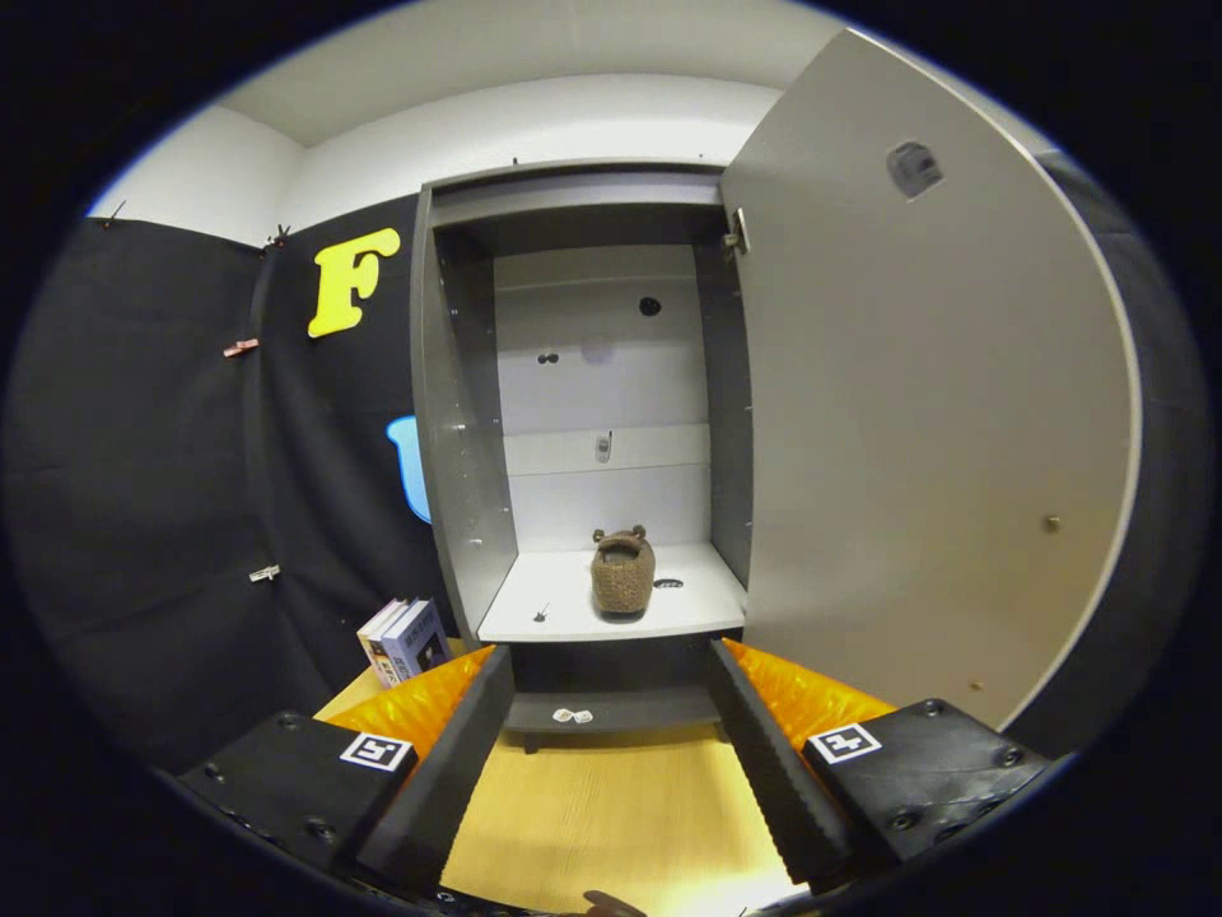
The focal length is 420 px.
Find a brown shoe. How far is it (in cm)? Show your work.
Pixel: (623, 573)
Opposite edges: (591, 572), (654, 572)
Size in pixels = 654 - 591 = 63 px
Physical size ≈ 7.6 cm
Depth = focal length · physical size / size in pixels = 420 · 7.6 / 63 = 50.7 cm
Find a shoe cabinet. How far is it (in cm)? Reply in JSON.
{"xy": [455, 419], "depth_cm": 45.2}
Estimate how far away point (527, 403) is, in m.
0.671
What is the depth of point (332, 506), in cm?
79.3
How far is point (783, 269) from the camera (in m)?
0.290
